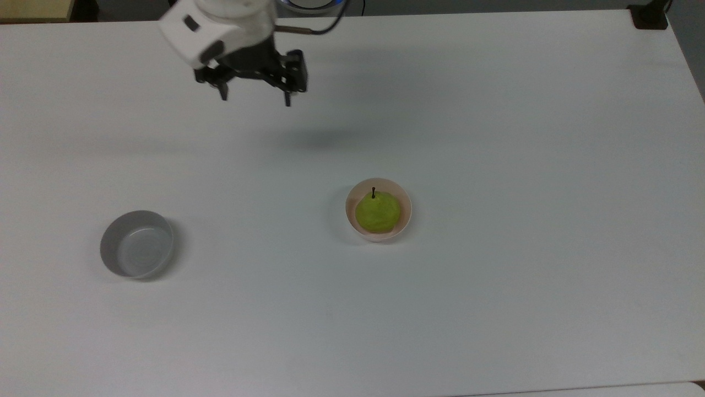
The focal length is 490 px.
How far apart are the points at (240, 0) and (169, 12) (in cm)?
9.1
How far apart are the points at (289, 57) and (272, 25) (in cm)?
7.8
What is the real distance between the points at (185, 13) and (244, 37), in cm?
6.6
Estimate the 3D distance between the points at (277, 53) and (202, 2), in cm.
14.6
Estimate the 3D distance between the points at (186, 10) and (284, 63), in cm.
14.6
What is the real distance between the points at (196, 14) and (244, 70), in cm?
9.5
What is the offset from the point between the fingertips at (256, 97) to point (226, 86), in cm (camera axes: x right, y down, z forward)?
-4.1, -1.3, -1.5
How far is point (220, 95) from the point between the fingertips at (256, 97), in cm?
5.3
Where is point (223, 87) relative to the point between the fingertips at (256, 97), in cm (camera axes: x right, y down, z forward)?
-4.1, -0.7, -3.3
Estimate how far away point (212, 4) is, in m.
0.501
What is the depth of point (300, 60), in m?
0.647
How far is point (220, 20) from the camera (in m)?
0.519
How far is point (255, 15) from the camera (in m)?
0.523
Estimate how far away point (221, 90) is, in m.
0.697
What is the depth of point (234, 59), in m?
0.588
